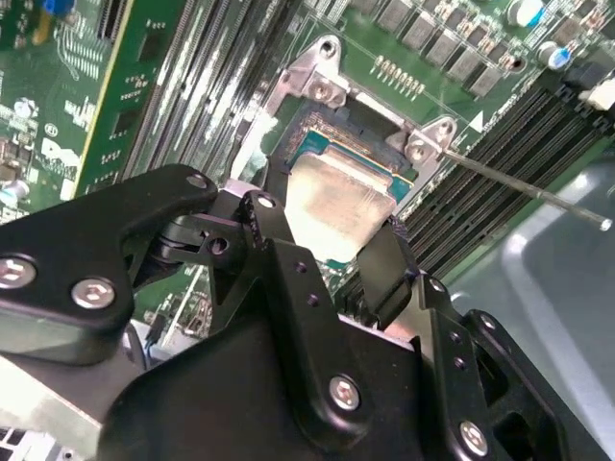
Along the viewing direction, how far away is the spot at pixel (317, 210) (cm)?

14.6 cm

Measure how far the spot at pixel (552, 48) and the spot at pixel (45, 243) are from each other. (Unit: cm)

15.9 cm

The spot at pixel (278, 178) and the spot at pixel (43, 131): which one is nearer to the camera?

The spot at pixel (278, 178)

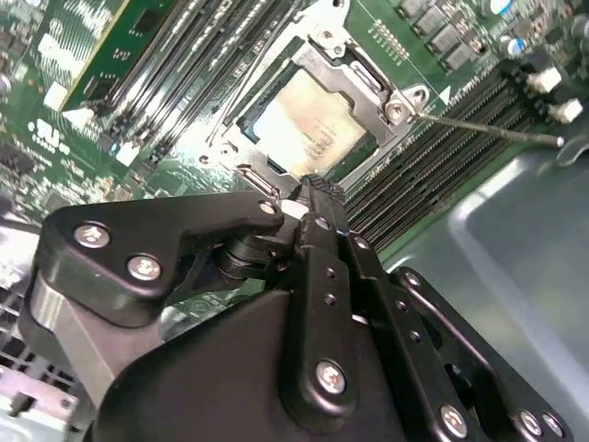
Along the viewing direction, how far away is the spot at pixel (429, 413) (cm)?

6.5 cm

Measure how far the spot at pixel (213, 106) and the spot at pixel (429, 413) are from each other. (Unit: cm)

15.1 cm

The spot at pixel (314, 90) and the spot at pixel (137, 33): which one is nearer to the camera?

The spot at pixel (137, 33)

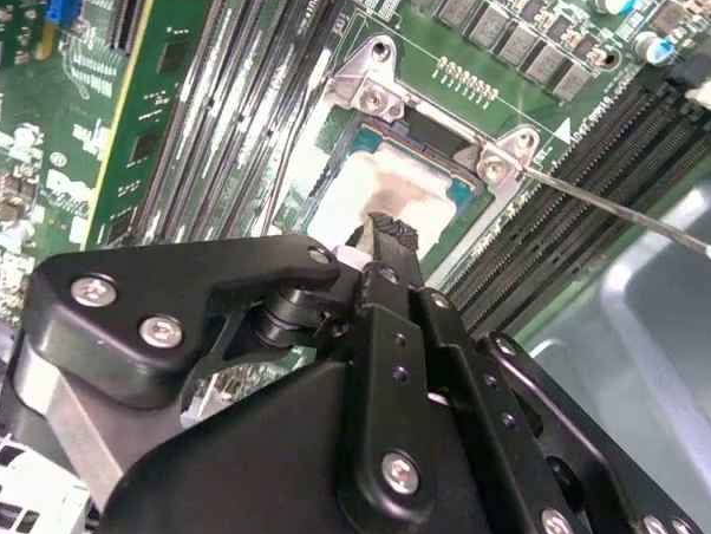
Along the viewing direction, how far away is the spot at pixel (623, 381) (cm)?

16.1 cm

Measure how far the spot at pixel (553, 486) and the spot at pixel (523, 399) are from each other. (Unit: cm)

3.4 cm

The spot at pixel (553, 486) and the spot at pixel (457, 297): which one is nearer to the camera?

The spot at pixel (553, 486)

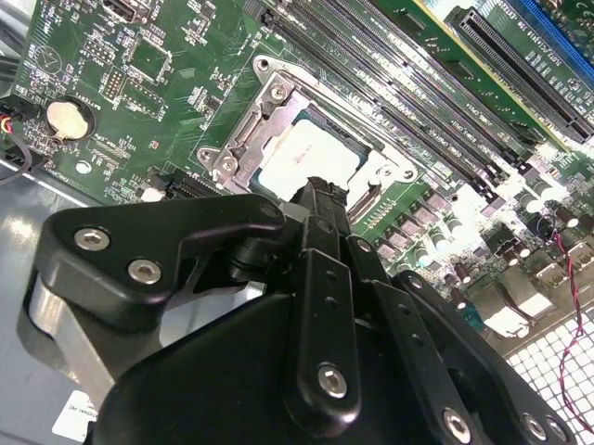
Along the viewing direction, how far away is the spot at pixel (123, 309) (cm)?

6.5 cm

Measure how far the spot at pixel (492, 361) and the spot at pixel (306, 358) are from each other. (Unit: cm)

5.8 cm

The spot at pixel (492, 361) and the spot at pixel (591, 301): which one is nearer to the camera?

The spot at pixel (492, 361)

